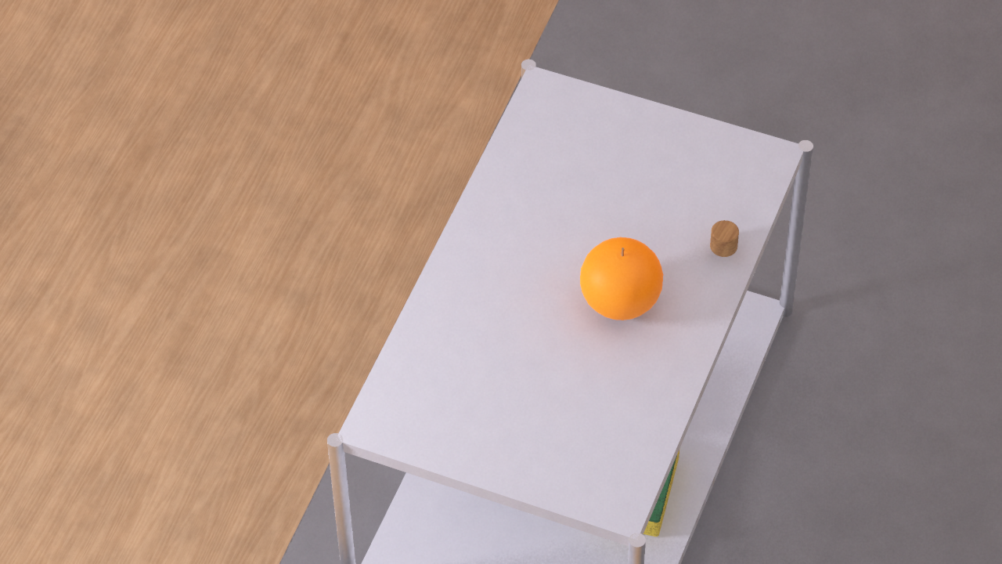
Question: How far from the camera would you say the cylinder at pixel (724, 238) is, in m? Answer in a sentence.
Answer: From where the picture was taken, the cylinder at pixel (724, 238) is about 2.63 m away.

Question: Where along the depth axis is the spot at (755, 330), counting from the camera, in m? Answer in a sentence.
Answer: Relative to the camera, the spot at (755, 330) sits at a depth of 2.92 m.

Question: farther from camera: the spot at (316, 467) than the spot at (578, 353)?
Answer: yes

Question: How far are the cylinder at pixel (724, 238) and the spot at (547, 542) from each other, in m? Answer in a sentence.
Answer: Between the cylinder at pixel (724, 238) and the spot at (547, 542), the distance is 0.37 m.

